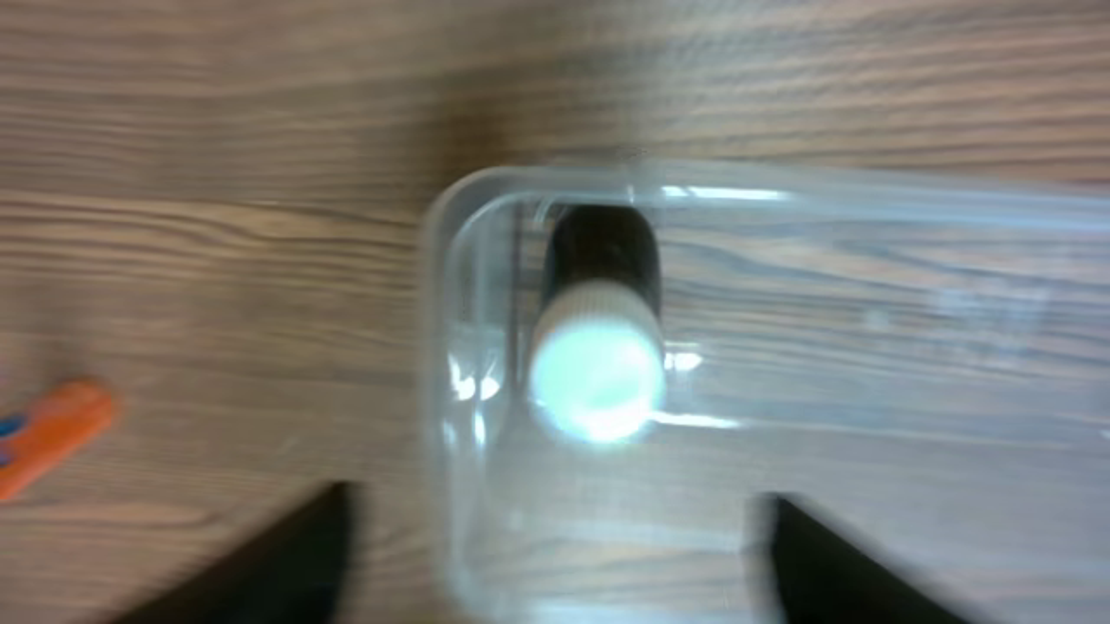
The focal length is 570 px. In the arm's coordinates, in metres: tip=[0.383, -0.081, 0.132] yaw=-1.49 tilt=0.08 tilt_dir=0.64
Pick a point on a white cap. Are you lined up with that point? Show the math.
White cap: pixel (595, 363)
Going straight down, the gripper lands at: (558, 425)
Offset right in the image ≈ 0.007 m
Offset up in the image ≈ 0.015 m
Image right, in the arm's axes = (cos(yaw), sin(yaw)) = (cos(-1.49), sin(-1.49)) = (0.081, -0.997)
Image up, in the arm's axes = (-sin(yaw), cos(yaw)) = (0.997, 0.081)
Move = offset right × image right + offset up × image up = 0.007 × (0.081, -0.997) + 0.015 × (0.997, 0.081) = (0.016, -0.006) m
Target = tip + move = (0.383, -0.081) + (0.016, -0.006) = (0.399, -0.087) m
Distance to move = √(0.016² + (-0.006)²) = 0.017 m
Lined up (within 0.02 m)? 0.017 < 0.02, so yes
